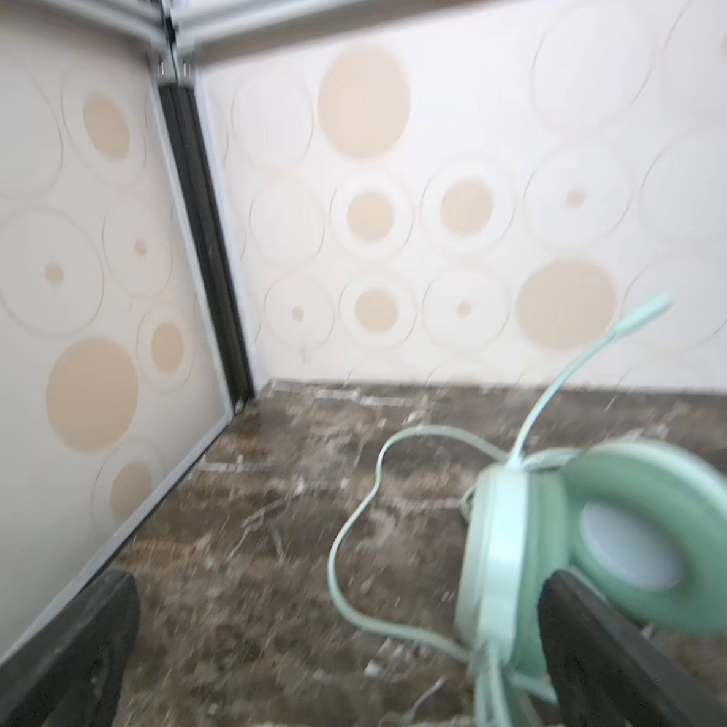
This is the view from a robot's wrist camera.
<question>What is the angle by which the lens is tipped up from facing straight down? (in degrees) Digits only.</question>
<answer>66</answer>
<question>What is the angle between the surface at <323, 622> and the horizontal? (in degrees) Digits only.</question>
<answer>0</answer>
